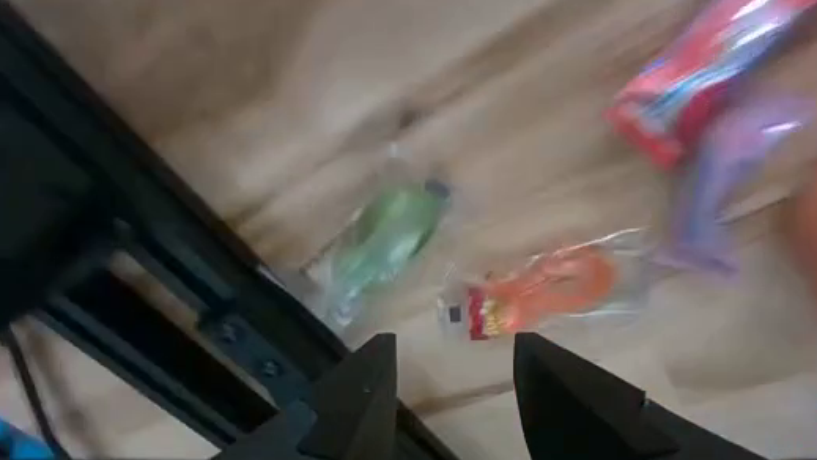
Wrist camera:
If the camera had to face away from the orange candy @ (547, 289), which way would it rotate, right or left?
Left.

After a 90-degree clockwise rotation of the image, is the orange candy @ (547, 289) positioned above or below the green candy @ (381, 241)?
Below.

